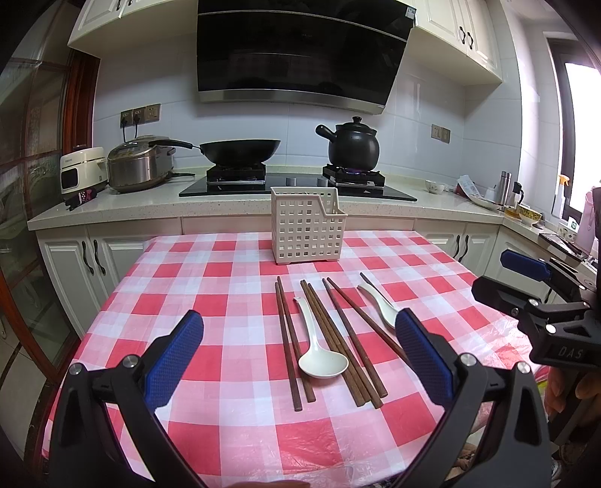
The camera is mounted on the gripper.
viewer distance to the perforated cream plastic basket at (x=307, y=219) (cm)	45.1
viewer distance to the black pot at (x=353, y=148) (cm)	79.7
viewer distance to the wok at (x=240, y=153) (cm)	71.8
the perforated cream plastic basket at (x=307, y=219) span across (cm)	14.8
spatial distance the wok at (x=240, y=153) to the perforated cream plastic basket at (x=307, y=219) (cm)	43.1
